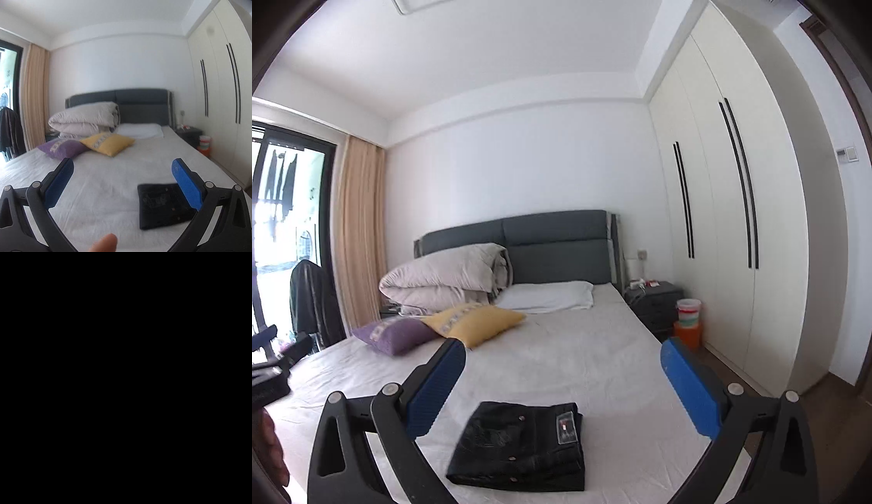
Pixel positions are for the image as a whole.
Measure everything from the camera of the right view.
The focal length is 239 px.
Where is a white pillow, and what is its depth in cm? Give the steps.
Pixel: (546, 296)
Edge pixels: (494, 300), (592, 295)
Size in pixels = √((592 - 494)² + (300 - 295)²) = 98 px
Physical size ≈ 68.2 cm
Depth = focal length × physical size / size in pixels = 239 × 68.2 / 98 = 166.3 cm
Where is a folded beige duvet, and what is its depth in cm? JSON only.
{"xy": [445, 279], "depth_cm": 146.6}
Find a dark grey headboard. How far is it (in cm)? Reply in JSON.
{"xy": [558, 240], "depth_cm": 199.2}
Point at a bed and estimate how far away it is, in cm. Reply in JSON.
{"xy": [581, 356], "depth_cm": 79.9}
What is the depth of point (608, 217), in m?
1.986
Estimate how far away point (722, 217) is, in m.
1.197
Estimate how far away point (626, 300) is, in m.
1.820
